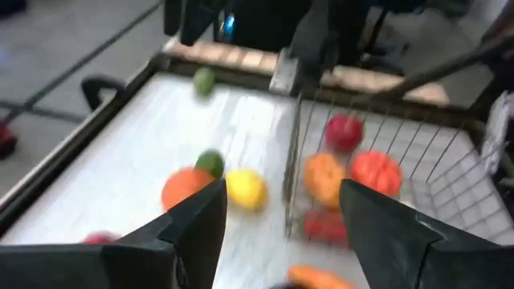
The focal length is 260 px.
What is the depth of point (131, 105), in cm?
53.4
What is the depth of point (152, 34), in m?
2.599
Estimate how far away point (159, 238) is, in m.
0.061
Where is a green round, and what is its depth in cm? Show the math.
Location: (210, 163)
Opposite edges: (200, 156), (223, 169)
Apparent size = √((223 − 200)² + (169 − 156)²) = 26 px
Actual size ≈ 4.1 cm
Depth = focal length × actual size ÷ apparent size = 260 × 4.1 ÷ 26 = 41.0 cm
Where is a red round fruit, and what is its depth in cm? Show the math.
Location: (345, 128)
Opposite edges: (326, 130), (362, 136)
Apparent size = √((362 − 326)² + (136 − 130)²) = 36 px
Actual size ≈ 6.2 cm
Depth = focal length × actual size ÷ apparent size = 260 × 6.2 ÷ 36 = 44.8 cm
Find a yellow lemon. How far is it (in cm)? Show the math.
Location: (246, 189)
Opposite edges: (246, 169), (246, 208)
Apparent size = 208 − 169 = 39 px
Actual size ≈ 5.5 cm
Depth = focal length × actual size ÷ apparent size = 260 × 5.5 ÷ 39 = 36.7 cm
